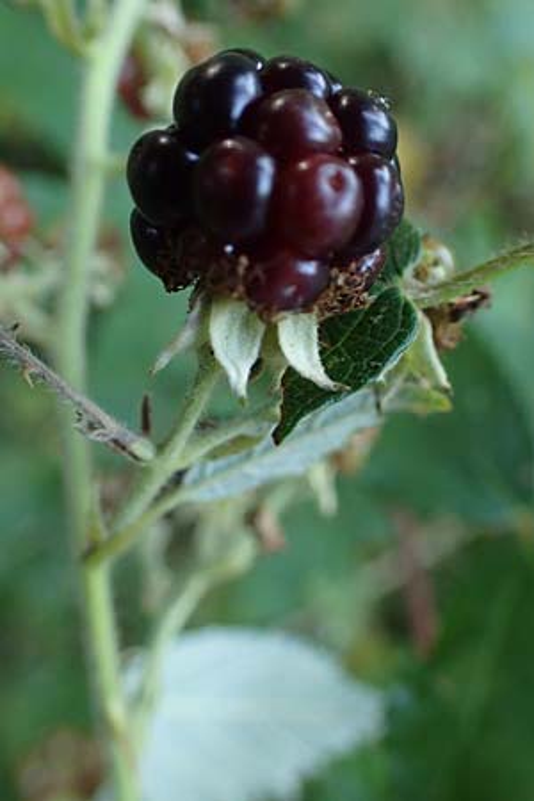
Question: what depth is the serrated green leaf located at x=283, y=454 at
Report lengths in inches.
Answer: 5 inches

